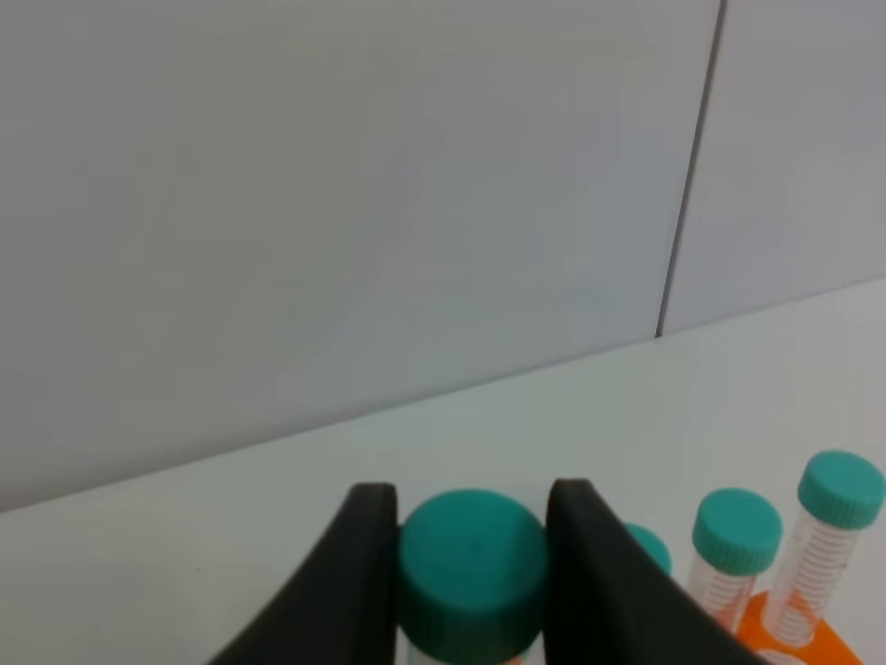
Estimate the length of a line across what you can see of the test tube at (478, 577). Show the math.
True size ≈ 1.8 cm
Endpoints: (399, 577), (547, 577)
Size in pixels = 547 - 399 = 148 px
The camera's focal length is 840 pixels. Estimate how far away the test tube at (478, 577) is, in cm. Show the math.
Distance from the camera = focal length · true size / size in pixels = 840 · 1.8 / 148 = 10.2 cm
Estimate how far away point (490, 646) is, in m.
0.101
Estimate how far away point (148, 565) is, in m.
0.323
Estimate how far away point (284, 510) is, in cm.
35.1
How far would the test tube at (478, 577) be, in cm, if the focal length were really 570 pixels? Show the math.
Distance from the camera = focal length · true size / size in pixels = 570 · 1.8 / 148 = 6.9 cm
